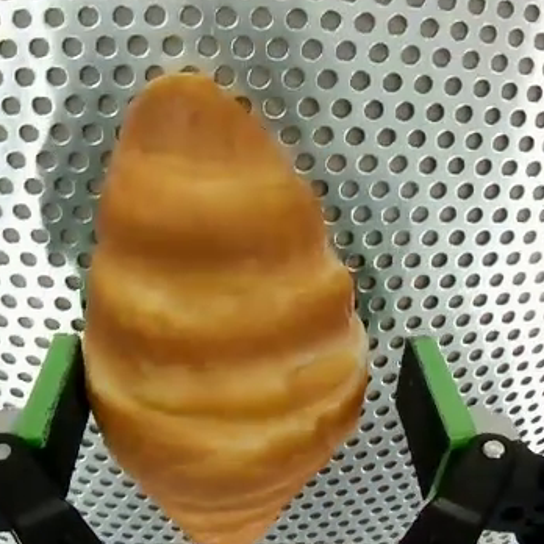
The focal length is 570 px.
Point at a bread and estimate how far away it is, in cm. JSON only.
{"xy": [219, 321], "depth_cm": 10.9}
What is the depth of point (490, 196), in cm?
14.7
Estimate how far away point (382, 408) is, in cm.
17.5
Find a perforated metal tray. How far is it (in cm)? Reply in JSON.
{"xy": [446, 38], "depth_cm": 12.9}
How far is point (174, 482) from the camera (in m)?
0.12
